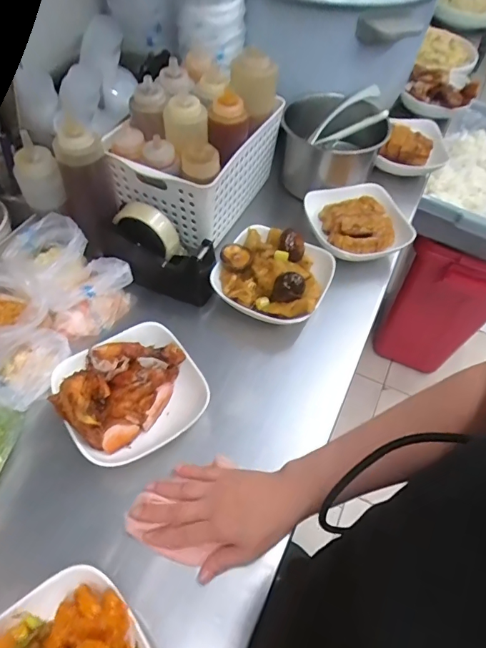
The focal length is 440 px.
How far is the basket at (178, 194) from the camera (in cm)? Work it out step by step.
Edges: (108, 165), (284, 108)
Actual size ≈ 28.2 cm
Size in pixels = √((284 - 108)² + (165 - 108)²) = 185 px
Distance from the camera = focal length × actual size / size in pixels = 440 × 28.2 / 185 = 67.1 cm
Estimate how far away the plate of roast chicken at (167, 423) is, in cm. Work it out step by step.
Edges: (65, 425), (194, 363)
Actual size ≈ 16.1 cm
Size in pixels = √((194 - 65)² + (425 - 363)²) = 143 px
Distance from the camera = focal length × actual size / size in pixels = 440 × 16.1 / 143 = 49.5 cm
